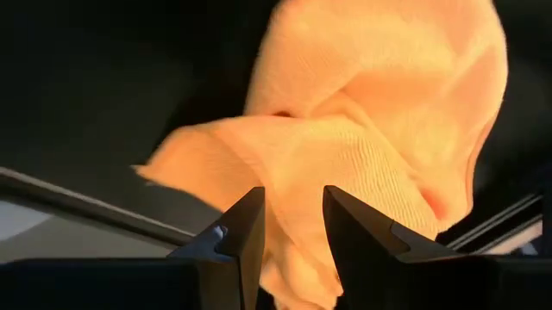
fingertips to the orange towel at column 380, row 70 (mm) ... 39 to the right, 47 up, 41 forward
